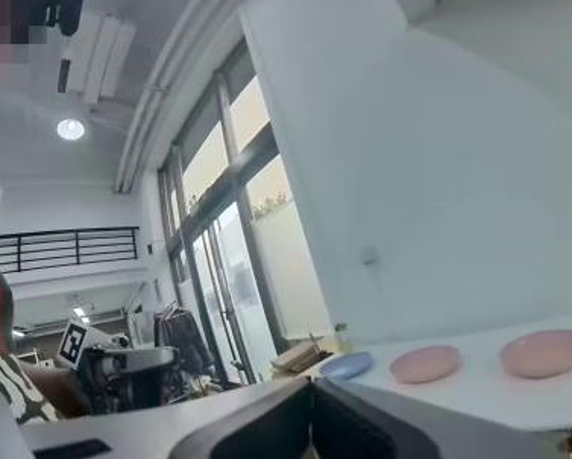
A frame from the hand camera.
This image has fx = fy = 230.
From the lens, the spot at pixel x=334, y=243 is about 134cm away.
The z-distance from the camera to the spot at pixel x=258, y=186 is 243cm.
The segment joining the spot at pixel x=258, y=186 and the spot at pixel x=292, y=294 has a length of 116cm.
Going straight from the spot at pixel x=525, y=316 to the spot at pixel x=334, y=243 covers 105cm.
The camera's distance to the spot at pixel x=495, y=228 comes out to 75cm.
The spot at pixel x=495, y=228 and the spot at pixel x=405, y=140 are 60cm apart.
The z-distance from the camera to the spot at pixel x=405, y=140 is 105cm.
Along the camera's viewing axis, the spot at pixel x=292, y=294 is 204cm out.
